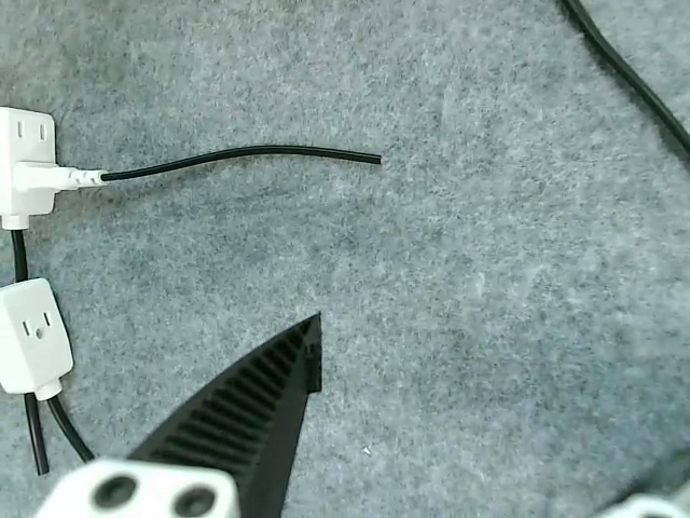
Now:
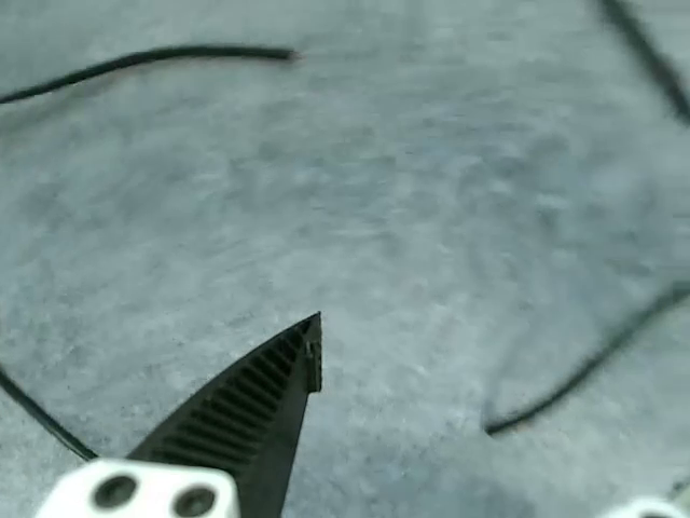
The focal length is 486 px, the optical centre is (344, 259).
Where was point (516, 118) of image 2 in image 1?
[586, 235]
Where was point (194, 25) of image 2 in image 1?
[294, 128]
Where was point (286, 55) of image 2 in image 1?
[374, 160]
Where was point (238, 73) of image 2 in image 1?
[328, 172]
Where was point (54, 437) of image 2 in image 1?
hidden
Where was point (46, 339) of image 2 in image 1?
[117, 391]
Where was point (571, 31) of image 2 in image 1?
[643, 162]
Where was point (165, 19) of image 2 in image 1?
[269, 121]
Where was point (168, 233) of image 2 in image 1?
[245, 306]
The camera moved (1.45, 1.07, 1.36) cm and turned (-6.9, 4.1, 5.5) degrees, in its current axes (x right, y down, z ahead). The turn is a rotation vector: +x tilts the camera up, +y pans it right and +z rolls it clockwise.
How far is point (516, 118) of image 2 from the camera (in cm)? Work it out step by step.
Match in image 1: (586, 235)
Lens distortion: small
Without the rotation = (586, 235) rotated by (6.9, -4.1, -5.5) degrees = (541, 156)
Shift in y = 156 - 118 = 38 px
Pixels from centre = 156 - 259 = -103 px
Depth = (focal length · move down - pixels from centre · move ahead) / shift = (486 · 1.07 - (-103) · 1.36) / 38 = (520.02 - (-140.08)) / 38 = 660.1 / 38 = 17.4 cm
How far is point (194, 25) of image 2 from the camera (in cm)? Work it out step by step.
Match in image 1: (294, 128)
Lens distortion: small
Without the rotation = (294, 128) rotated by (6.9, -4.1, -5.5) degrees = (240, 68)
Shift in x = 240 - 194 = 46 px
Pixels from centre = 240 - 344 = -104 px
Depth = (focal length · move right - pixels from centre · move ahead) / shift = (486 · 1.45 - (-104) · 1.36) / 46 = (704.7 - (-141.44)) / 46 = 846.14 / 46 = 18.4 cm
